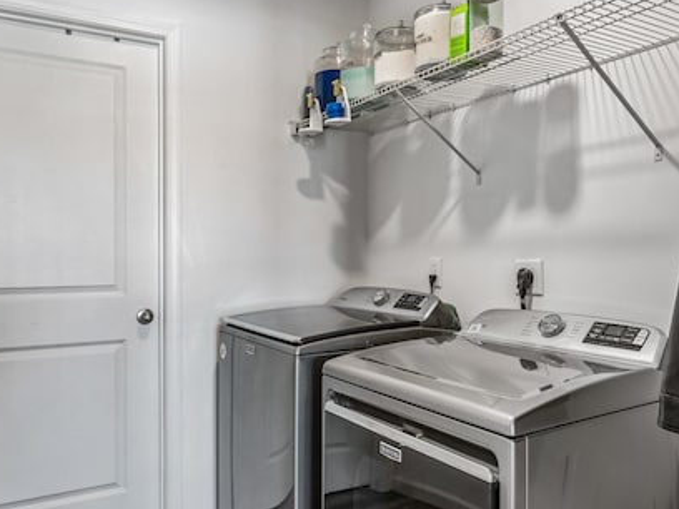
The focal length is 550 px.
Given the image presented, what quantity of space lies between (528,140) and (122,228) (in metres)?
1.59

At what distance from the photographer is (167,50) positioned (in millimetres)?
2256

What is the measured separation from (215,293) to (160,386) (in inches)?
17.4

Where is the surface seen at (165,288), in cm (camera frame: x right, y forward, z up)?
(-72, 228, -14)

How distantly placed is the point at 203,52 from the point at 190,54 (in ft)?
0.19

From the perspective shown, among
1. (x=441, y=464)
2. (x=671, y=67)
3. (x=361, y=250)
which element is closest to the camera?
(x=441, y=464)

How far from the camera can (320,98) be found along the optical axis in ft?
7.48

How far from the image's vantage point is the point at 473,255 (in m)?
2.05

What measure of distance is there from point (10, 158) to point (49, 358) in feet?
2.49

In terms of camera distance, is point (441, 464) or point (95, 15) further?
point (95, 15)

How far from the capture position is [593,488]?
3.73 feet

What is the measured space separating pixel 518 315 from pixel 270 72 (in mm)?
1527

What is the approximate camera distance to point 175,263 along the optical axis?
226 centimetres

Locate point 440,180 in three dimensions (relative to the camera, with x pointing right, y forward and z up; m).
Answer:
(0.41, 2.22, 0.30)

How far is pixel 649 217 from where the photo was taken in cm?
146

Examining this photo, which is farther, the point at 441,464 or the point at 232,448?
the point at 232,448

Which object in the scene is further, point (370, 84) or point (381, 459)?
point (370, 84)

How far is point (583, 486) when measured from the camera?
1.12 m

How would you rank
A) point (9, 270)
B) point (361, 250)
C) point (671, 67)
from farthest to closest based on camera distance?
point (361, 250), point (9, 270), point (671, 67)

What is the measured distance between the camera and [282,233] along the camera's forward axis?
2.49 meters

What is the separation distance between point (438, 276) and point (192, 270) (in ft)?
3.33

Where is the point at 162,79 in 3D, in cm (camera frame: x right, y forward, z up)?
(-73, 229, 73)

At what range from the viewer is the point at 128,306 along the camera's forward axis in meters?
2.24
